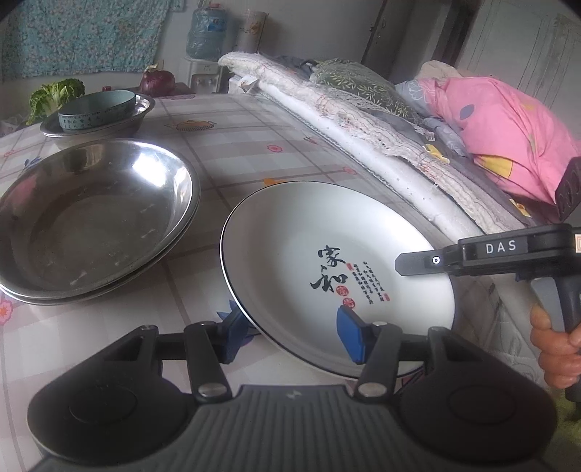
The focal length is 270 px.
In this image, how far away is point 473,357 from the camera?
0.223ft

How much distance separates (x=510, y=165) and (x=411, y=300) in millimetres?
486

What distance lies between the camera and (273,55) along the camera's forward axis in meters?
1.83

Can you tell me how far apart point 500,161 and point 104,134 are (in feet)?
2.29

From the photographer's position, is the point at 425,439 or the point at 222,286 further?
the point at 222,286

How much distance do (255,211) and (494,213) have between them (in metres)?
0.33

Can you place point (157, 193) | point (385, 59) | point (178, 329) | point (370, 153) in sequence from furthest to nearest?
1. point (385, 59)
2. point (370, 153)
3. point (157, 193)
4. point (178, 329)

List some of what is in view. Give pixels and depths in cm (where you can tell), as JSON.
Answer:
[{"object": "cabbage", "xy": [55, 96]}, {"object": "purple onion", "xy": [157, 82], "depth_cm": 50.5}, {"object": "checked tablecloth", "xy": [254, 145], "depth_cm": 35.0}, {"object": "white plate", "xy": [327, 225], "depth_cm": 23.2}, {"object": "pink quilt", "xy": [508, 138], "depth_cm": 40.6}, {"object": "steel basin", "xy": [142, 114], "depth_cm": 26.3}]

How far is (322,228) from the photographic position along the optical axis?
9.03 inches

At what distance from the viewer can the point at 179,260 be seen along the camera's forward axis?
0.622ft

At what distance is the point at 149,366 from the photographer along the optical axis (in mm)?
66

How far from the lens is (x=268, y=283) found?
0.17 meters

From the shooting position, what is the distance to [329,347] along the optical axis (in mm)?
151

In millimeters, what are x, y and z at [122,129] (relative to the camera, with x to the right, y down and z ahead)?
(-201, -140, 251)

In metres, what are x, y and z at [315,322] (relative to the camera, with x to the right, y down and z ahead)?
(0.014, 0.047, 0.166)

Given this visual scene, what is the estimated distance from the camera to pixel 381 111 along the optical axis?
1.733 ft

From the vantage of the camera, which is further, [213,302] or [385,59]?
[385,59]

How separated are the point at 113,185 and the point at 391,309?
0.887 ft
